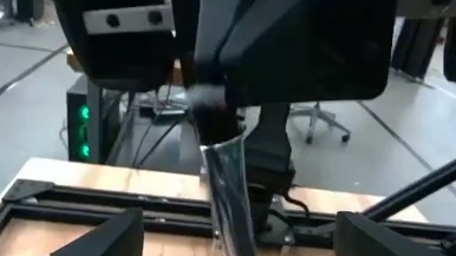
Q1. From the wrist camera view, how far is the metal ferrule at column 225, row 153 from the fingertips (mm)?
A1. 29mm

